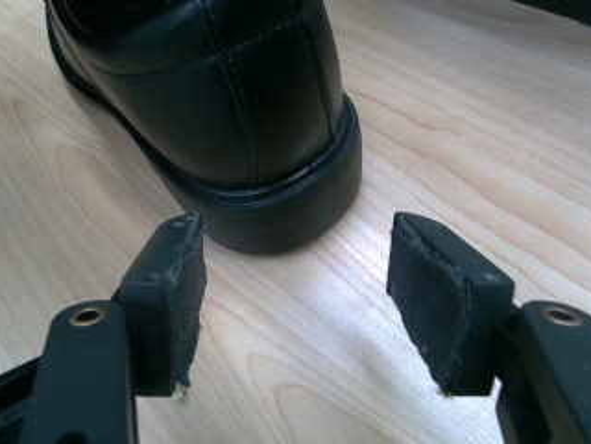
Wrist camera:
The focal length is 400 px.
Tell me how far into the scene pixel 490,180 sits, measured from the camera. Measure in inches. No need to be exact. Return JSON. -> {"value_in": 7}
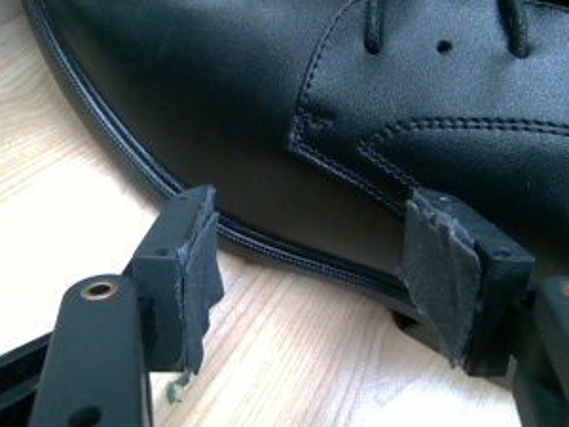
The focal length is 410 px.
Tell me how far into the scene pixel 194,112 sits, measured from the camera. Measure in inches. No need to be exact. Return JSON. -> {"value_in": 5}
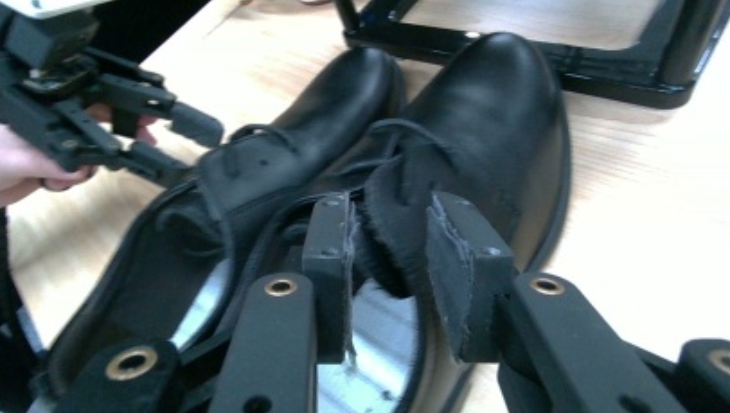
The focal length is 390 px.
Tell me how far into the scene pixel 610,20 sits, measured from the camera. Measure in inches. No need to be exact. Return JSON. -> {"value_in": 11}
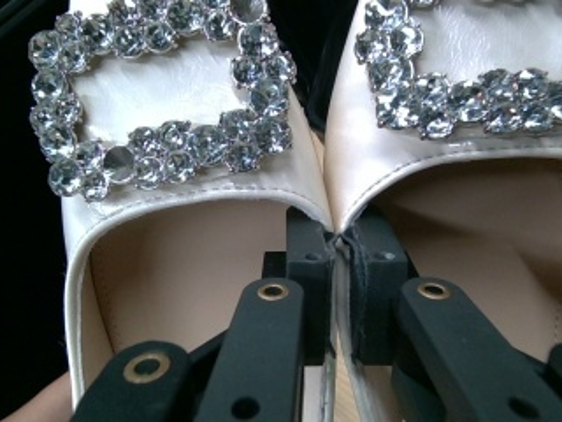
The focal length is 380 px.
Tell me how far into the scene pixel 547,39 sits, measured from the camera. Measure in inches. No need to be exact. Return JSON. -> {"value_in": 3}
